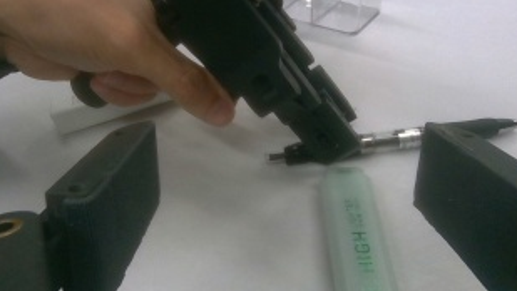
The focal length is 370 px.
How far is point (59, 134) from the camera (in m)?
0.253
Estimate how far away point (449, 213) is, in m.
0.086
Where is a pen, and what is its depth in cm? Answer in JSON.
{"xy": [404, 137], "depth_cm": 21.1}
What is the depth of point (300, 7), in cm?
33.5
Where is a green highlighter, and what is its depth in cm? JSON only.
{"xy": [363, 278], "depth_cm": 14.4}
